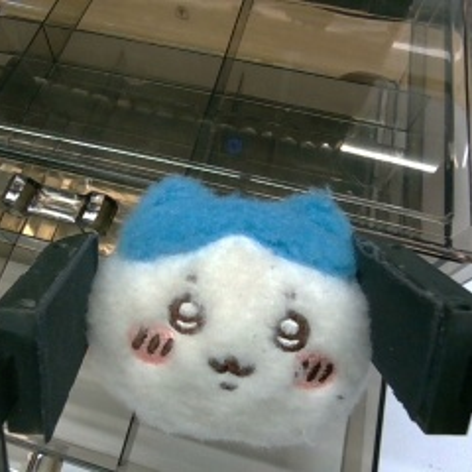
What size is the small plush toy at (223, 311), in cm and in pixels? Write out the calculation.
Real size ≈ 4.9 cm
Opposite edges: (92, 298), (365, 327)
Apparent size = sqrt((365 - 92)^2 + (327 - 298)^2) = 275 px
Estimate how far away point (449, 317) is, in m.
0.062
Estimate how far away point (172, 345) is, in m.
0.069
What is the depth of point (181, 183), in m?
0.085
